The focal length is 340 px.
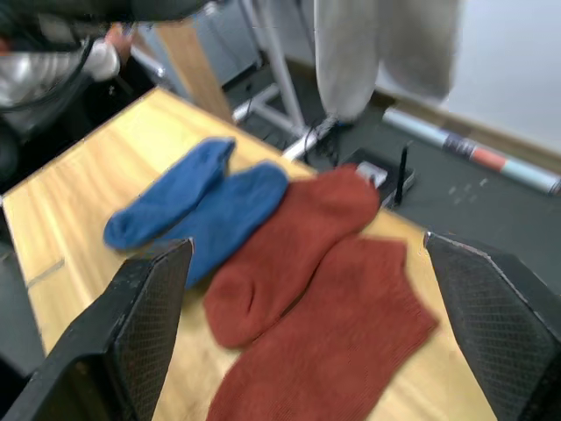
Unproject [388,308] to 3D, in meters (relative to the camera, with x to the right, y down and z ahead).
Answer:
(0.073, 0.067, 0.231)

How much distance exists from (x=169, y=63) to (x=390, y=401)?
60.8 cm

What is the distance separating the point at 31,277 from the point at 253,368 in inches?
12.13

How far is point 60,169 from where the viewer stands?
53.8cm

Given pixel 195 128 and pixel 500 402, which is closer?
pixel 500 402

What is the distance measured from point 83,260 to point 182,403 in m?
0.23

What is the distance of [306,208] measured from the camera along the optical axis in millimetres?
312

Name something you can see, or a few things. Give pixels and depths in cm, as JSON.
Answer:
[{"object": "red socks", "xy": [337, 303], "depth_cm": 24.5}]

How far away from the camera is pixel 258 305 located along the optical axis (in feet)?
0.83

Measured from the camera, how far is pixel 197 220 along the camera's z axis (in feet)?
1.14

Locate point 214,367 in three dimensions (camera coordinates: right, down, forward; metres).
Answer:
(-0.048, 0.116, 0.249)

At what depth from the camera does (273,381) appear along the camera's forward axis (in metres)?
0.22

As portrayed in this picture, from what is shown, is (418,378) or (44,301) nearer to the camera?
(418,378)

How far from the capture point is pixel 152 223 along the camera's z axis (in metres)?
0.36

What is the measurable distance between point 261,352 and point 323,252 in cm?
8.9

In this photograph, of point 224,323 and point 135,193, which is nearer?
point 224,323

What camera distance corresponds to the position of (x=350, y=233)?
28.4 cm

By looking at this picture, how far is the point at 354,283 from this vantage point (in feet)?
0.82
